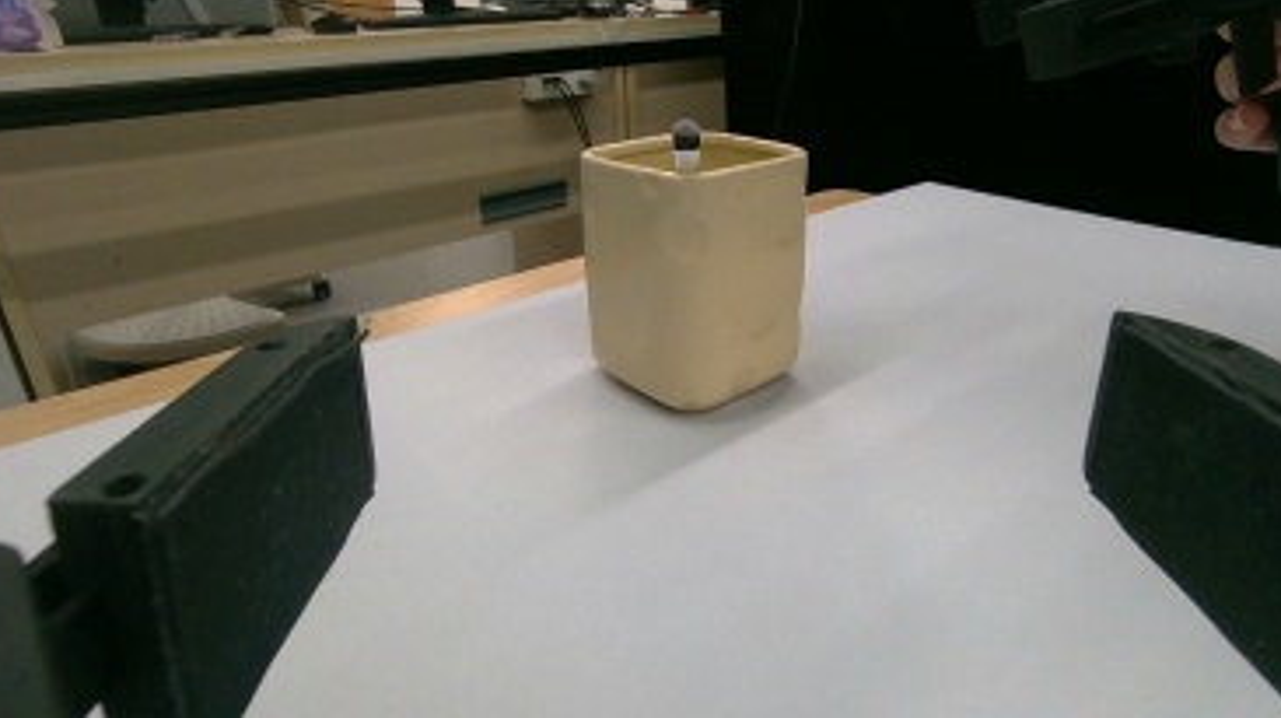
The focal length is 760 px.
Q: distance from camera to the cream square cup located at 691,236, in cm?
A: 29.9 centimeters from the camera.
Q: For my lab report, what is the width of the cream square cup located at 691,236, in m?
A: Something like 0.097 meters.
